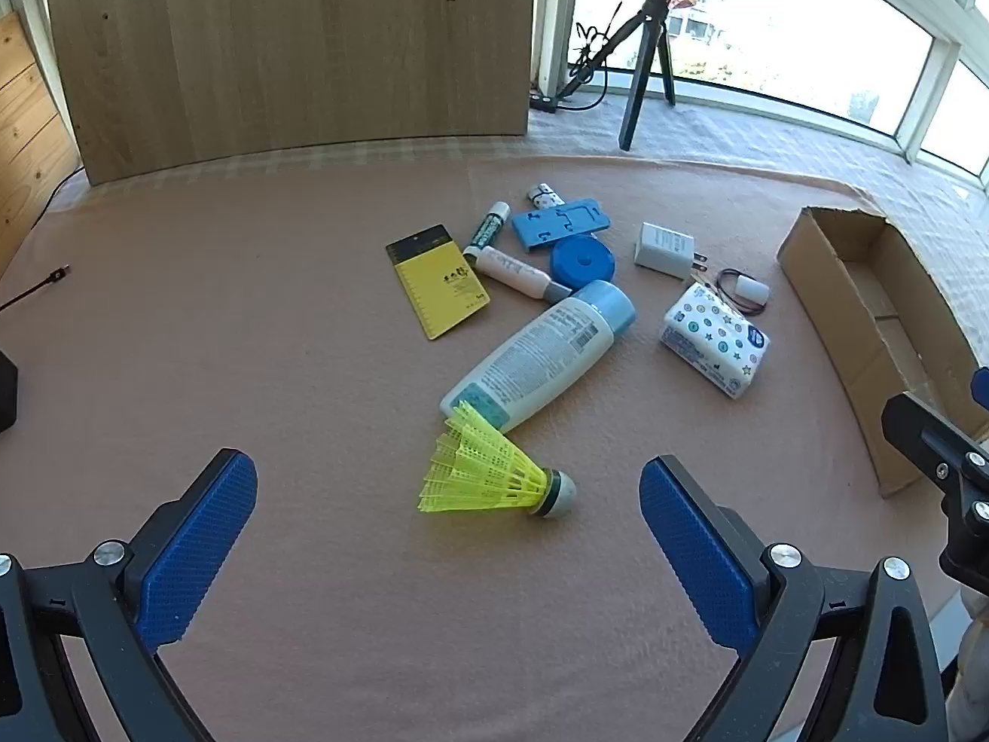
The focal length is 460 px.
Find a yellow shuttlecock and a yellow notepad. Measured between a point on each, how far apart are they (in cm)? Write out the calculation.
Yellow shuttlecock: pixel (492, 474), depth: about 21.0 cm
Yellow notepad: pixel (440, 282), depth: about 33.7 cm
Gap across the image: about 10.3 cm
Depth gap = 33.7 - 21.0 = 12.7 cm
Distance = sqrt(gap across the image^2 + depth gap^2) = sqrt(10.3^2 + 12.7^2) = 16.4 cm
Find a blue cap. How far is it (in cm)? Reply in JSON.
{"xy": [606, 306], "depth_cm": 29.4}
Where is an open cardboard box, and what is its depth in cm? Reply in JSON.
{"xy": [847, 286], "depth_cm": 27.0}
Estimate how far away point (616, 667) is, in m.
0.181
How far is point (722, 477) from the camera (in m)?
0.246
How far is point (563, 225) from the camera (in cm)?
36.8
